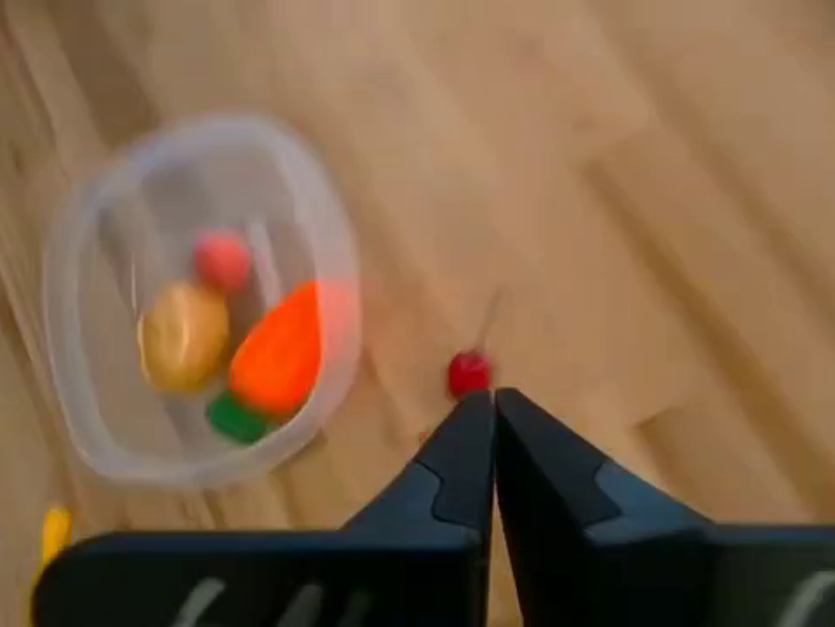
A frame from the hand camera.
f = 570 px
What about the orange toy carrot seen at <277, 359>, within 10 cm of the jaw tips?
No

Find: distance between gripper tips and the red cherry seen at <470, 366>. In cm, please.
Around 15.2 cm

